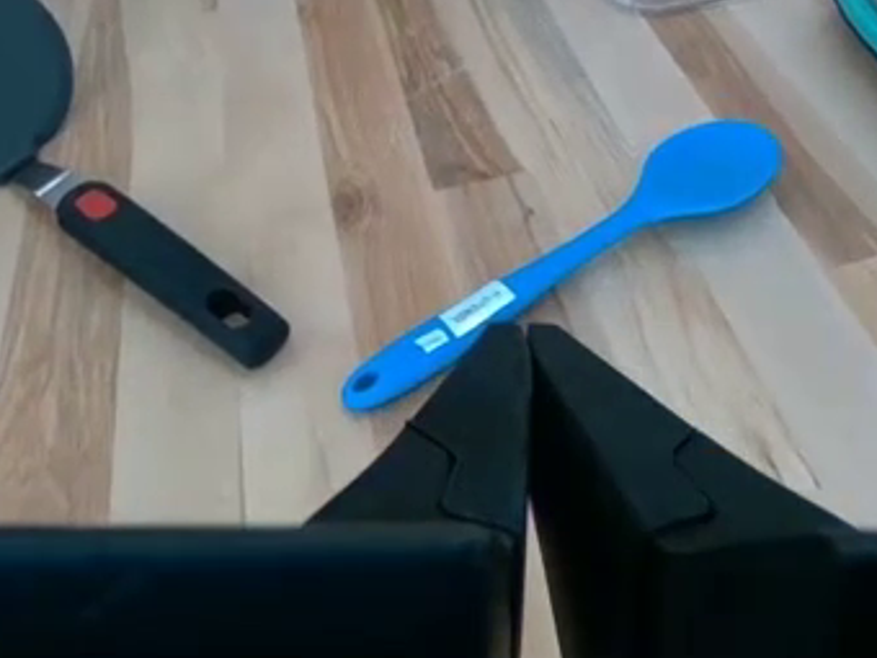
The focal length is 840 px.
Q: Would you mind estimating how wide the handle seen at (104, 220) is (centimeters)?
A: 2.3cm
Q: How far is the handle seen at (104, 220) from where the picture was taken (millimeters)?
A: 329mm
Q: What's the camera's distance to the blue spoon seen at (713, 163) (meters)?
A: 0.337m
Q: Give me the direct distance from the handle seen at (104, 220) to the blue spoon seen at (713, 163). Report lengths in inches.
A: 9.6in
